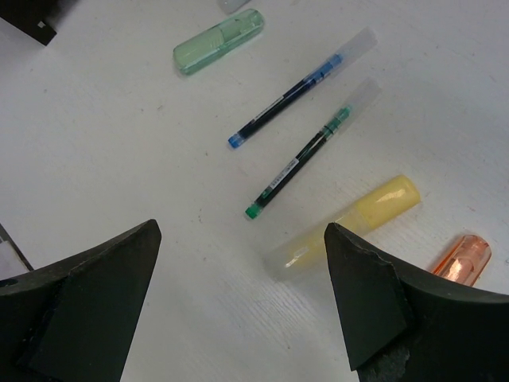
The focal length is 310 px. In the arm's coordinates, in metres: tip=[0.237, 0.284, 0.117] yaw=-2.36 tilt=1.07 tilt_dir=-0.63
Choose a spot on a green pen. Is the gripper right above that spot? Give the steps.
Green pen: pixel (364, 95)
Going straight down, the gripper lands at: (280, 236)
Offset right in the image ~ 0.068 m
Offset up in the image ~ 0.110 m
Image right, in the arm's axes = (cos(yaw), sin(yaw)) = (cos(-2.36), sin(-2.36)) = (-0.710, -0.704)
Image up, in the arm's axes = (-sin(yaw), cos(yaw)) = (0.704, -0.710)
Move = offset right * image right + offset up * image up = 0.068 * (-0.710, -0.704) + 0.110 * (0.704, -0.710) = (0.029, -0.126) m
New position = tip + move = (0.237, 0.284) + (0.029, -0.126) = (0.266, 0.158) m
Distance to move = sqrt(0.029**2 + (-0.126)**2) = 0.129 m
Lined up (within 0.02 m)? 0.129 >= 0.02, so no
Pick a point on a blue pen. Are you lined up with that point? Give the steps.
Blue pen: pixel (364, 40)
Going straight down, the gripper lands at: (280, 236)
Offset right in the image ~ 0.070 m
Offset up in the image ~ 0.156 m
Image right, in the arm's axes = (cos(yaw), sin(yaw)) = (cos(-2.36), sin(-2.36)) = (-0.710, -0.704)
Image up, in the arm's axes = (-sin(yaw), cos(yaw)) = (0.704, -0.710)
Move = offset right * image right + offset up * image up = 0.070 * (-0.710, -0.704) + 0.156 * (0.704, -0.710) = (0.060, -0.160) m
New position = tip + move = (0.237, 0.284) + (0.060, -0.160) = (0.297, 0.124) m
Distance to move = sqrt(0.060**2 + (-0.160)**2) = 0.171 m
Lined up (within 0.02 m)? 0.171 >= 0.02, so no
